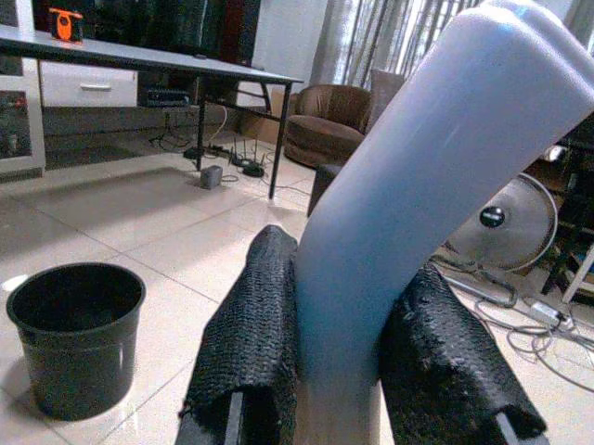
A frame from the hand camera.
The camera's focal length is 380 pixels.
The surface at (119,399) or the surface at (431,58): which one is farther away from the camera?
the surface at (119,399)
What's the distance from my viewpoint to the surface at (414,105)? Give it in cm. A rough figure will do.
6 cm
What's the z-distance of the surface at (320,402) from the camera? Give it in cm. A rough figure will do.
8 cm
